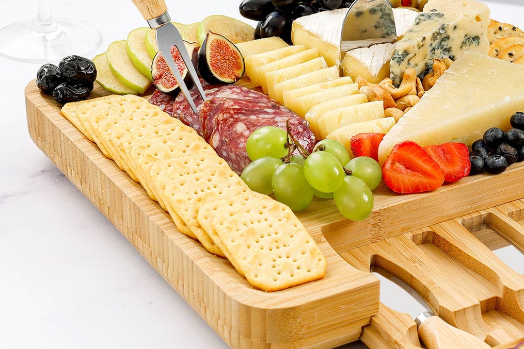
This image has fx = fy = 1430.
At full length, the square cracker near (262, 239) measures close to 7.1 cm.
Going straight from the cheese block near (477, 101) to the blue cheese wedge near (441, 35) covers 8.7 cm.
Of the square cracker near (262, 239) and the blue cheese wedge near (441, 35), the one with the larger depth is the blue cheese wedge.
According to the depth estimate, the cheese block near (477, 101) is 84.4 cm from the camera.
